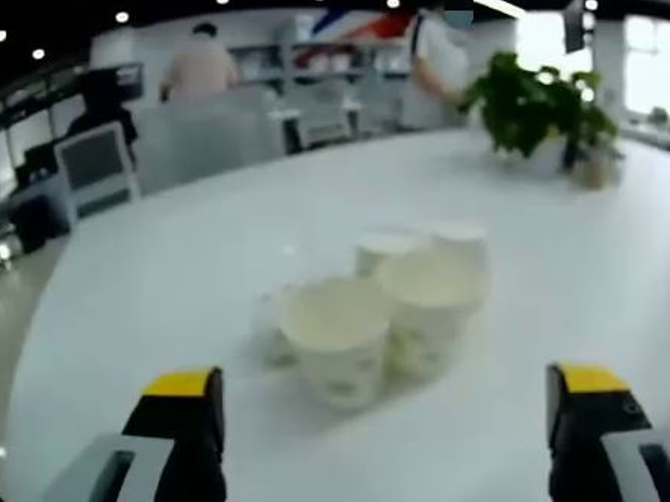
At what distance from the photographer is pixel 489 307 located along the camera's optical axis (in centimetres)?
29.3

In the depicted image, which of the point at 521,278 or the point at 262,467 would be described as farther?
the point at 521,278

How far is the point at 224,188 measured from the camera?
0.77 metres

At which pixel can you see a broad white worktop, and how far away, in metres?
(207, 254), 0.460 metres

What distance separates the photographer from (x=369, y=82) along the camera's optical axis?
450.0 cm

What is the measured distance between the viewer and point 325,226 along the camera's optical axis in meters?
0.51

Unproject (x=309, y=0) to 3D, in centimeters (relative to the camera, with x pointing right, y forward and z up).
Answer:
(-58.0, 417.1, 411.1)

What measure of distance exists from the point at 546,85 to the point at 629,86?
513.0 cm

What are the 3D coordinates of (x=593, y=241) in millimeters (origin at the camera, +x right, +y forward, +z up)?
(378, 364, 9)

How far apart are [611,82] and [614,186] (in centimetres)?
504.9

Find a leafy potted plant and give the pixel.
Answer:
(533, 111)

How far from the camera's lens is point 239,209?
2.024 feet

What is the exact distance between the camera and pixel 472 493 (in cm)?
14.2

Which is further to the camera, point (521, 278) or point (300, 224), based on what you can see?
point (300, 224)

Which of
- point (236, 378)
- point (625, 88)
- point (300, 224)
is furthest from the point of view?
point (625, 88)

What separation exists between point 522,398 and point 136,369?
34.4cm

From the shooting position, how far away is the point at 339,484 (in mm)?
166

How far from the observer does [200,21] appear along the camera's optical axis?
3.60 metres

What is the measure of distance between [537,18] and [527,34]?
15.20 inches
